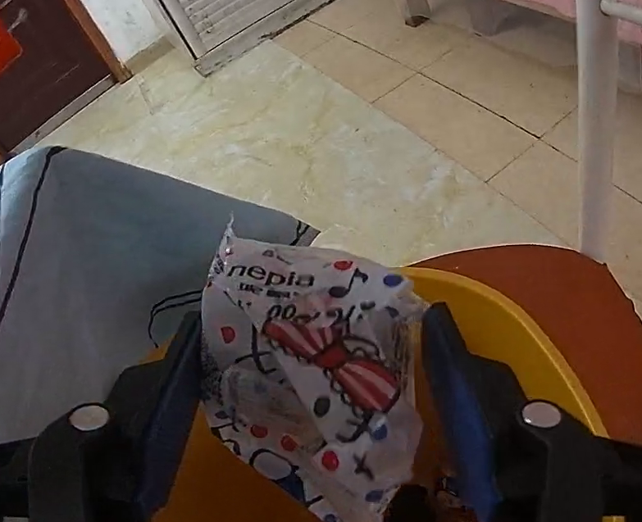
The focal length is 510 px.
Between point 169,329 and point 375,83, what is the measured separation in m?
1.288

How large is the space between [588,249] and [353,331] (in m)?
0.436

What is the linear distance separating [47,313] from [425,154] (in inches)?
43.98

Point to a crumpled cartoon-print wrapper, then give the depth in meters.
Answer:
(309, 375), 0.096 meters

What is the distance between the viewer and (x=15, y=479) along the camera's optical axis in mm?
64

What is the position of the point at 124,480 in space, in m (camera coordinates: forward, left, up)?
(0.071, 0.031, -0.036)

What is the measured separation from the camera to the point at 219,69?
195.3 centimetres

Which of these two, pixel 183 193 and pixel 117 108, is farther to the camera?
pixel 117 108

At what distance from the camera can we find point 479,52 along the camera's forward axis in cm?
138.7

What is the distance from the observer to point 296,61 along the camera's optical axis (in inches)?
69.01

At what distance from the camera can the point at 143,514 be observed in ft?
0.226

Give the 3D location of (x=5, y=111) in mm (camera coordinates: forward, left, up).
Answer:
(2160, 1645, 726)

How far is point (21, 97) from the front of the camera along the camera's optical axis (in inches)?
84.91

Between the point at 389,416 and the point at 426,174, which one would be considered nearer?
the point at 389,416

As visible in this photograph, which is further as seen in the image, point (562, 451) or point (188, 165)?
point (188, 165)

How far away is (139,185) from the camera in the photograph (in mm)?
298

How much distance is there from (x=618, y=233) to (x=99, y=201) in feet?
3.094

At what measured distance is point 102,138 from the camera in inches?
79.09
